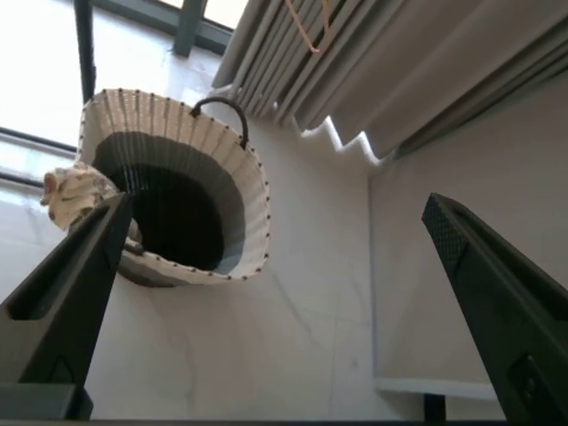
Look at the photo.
Query: Figure out the depth difference between point (362, 193) and the closer point (45, 110)
Use millimetres. Tell me briefly.
Result: Close to 442mm.
Query: how far point (318, 113) from point (236, 232)
Use millimetres. Tell me briefly.
Result: 623mm
Query: Need depth of point (295, 281) from the camera. Use millimetres. Answer in a sentence.
Result: Point (295, 281) sits about 1329mm away.
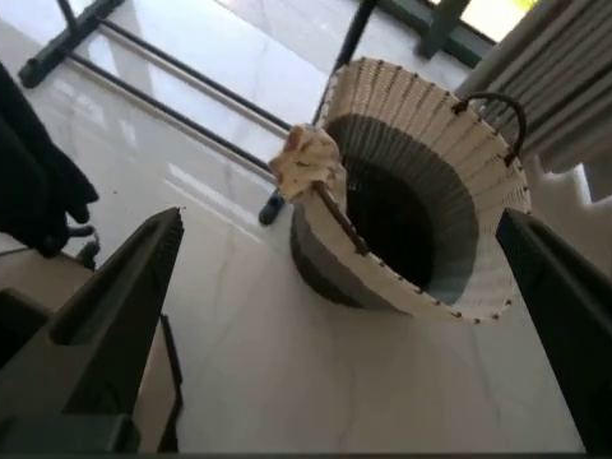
Query: how far point (256, 125) from point (343, 307)
Use millimetres. Tell me briefly.
Result: 560mm
Query: Need depth of point (256, 125) from the camera. Use millimetres. Answer in a sentence.
Result: Point (256, 125) sits about 1171mm away.
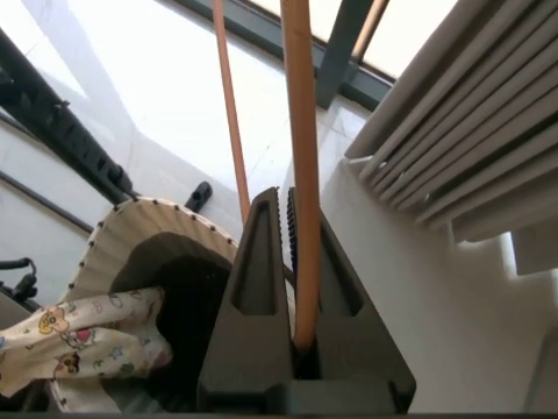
Query: how far point (448, 100) from point (516, 281)
Use millimetres. Tell me briefly.
Result: 659mm
Query: Need depth of point (362, 170) from the camera. Use millimetres. Answer in a sentence.
Result: Point (362, 170) sits about 1053mm away.
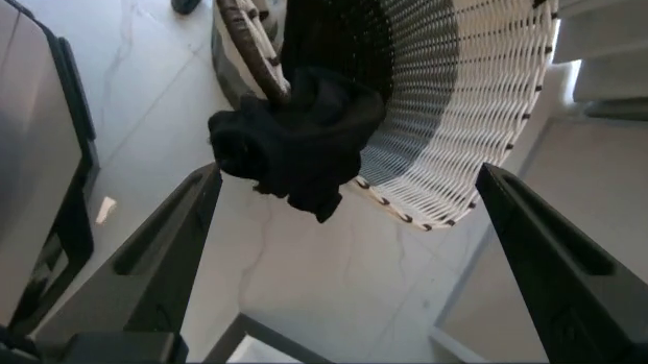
Query: how far point (204, 340) from point (431, 261)
Use millimetres. Tell me briefly.
Result: 662mm
Query: Need depth of point (431, 261) from the camera. Use millimetres. Answer in a sentence.
Result: Point (431, 261) sits about 1019mm away.
